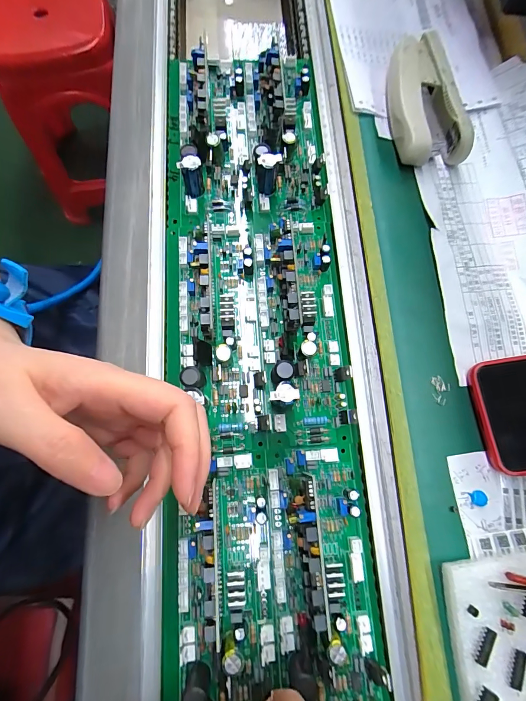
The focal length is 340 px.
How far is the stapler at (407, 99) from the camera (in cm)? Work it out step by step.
Opposite edges: (406, 36), (451, 166)
Physical span ~ 11.6 cm
Apparent span = sqrt((451 - 406)**2 + (166 - 36)**2) = 138 px
Depth = focal length * physical span / apparent span = 340 * 11.6 / 138 = 28.6 cm
